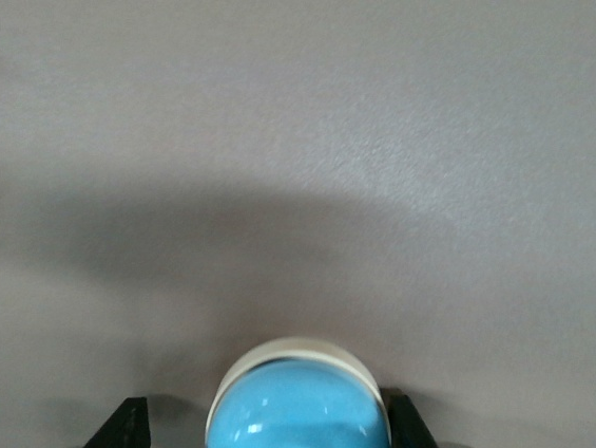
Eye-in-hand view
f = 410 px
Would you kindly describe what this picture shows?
A glossy, rounded blue object with a pale rim sits at the bottom edge between dark gripper tips, against a plain greyish surface with soft shadows.

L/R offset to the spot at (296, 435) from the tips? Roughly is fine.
right 1 cm

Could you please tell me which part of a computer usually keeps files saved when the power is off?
The storage drive

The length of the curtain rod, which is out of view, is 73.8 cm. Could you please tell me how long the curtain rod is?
The curtain rod is 73.8 cm long.

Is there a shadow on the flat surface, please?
Yes, there is

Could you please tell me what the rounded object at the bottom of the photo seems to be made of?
Possibly glossy plastic or ceramic

